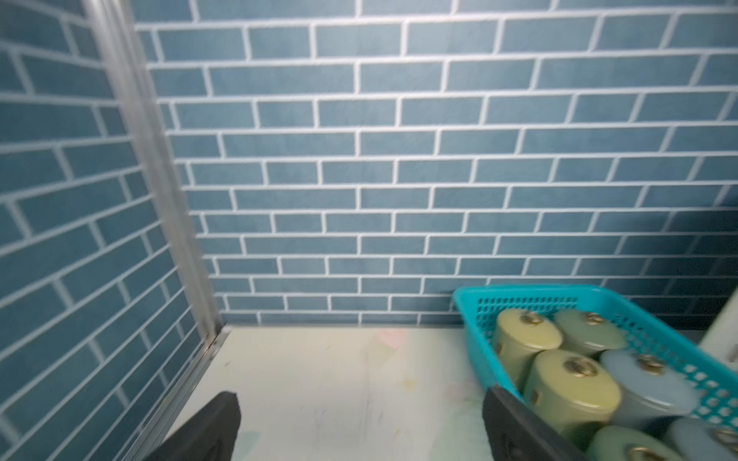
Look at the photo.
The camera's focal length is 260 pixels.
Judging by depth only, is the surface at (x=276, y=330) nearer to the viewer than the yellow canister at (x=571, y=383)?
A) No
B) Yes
A) No
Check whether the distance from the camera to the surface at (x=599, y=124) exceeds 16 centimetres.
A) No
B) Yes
B) Yes
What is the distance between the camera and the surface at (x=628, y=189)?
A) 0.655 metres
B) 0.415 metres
B) 0.415 metres
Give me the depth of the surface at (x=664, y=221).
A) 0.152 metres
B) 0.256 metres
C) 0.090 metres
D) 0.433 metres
D) 0.433 metres
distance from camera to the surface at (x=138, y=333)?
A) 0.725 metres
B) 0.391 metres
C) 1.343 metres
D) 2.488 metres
B) 0.391 metres
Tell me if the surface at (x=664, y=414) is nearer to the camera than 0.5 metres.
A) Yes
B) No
A) Yes
